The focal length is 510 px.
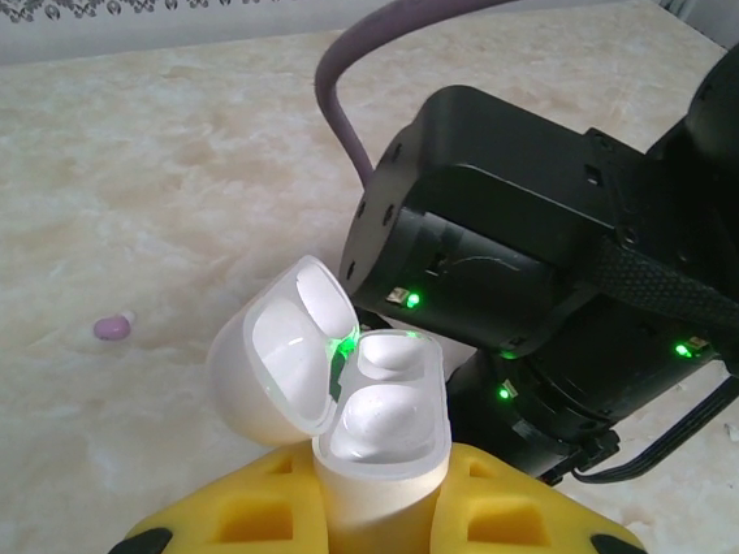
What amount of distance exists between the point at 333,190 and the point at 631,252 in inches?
14.47

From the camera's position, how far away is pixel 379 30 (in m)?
0.125

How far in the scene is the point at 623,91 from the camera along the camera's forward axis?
62.7 cm

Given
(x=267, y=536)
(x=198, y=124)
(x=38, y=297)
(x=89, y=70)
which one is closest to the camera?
(x=267, y=536)

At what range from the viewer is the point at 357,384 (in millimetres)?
90

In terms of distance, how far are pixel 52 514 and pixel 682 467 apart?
1.265 ft

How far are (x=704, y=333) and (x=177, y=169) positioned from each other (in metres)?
0.437

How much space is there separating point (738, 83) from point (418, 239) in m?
0.095

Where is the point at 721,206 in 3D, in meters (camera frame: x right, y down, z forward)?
(0.093, -0.019, 0.133)

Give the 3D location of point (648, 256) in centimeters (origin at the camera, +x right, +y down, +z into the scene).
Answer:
(6.6, -0.5, 12.0)

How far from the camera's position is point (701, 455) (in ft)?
1.098

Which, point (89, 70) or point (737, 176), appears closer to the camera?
point (737, 176)

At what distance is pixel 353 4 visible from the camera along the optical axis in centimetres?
65.3

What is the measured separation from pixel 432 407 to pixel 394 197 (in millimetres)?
68

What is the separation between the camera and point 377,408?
0.280ft

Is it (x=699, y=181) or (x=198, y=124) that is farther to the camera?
(x=198, y=124)

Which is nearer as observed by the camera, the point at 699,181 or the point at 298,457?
the point at 298,457

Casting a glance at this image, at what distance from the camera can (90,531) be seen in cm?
27.7

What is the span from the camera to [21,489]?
28.8 centimetres

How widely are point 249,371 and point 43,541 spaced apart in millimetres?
289

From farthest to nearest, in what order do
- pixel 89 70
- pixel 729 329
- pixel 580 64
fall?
pixel 580 64 → pixel 89 70 → pixel 729 329

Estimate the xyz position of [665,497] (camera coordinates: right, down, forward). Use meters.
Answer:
(0.187, 0.139, 0.315)

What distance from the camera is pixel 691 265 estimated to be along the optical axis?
0.124 metres
